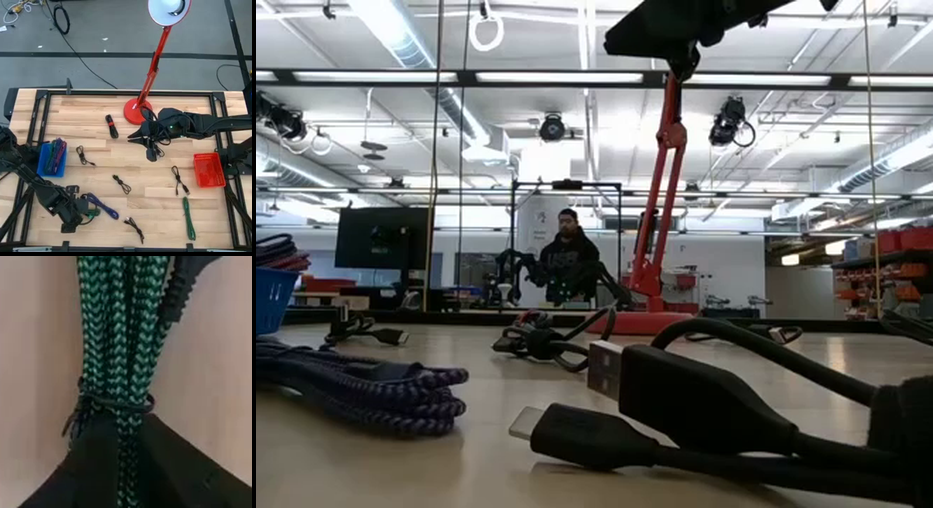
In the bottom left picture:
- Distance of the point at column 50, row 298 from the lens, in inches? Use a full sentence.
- The range from the camera to the point at column 50, row 298 is 3.8 inches.
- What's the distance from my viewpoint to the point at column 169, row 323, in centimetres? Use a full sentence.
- The estimated depth of the point at column 169, row 323 from the camera is 10.1 centimetres.
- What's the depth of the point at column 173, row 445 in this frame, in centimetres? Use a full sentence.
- The distance from the camera to the point at column 173, row 445 is 8.8 centimetres.
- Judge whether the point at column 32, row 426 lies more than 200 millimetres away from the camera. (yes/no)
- no
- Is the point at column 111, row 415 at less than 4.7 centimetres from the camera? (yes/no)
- no
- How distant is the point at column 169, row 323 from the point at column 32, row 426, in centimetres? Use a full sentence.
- The distance from the point at column 32, row 426 to the point at column 169, row 323 is 4.1 centimetres.
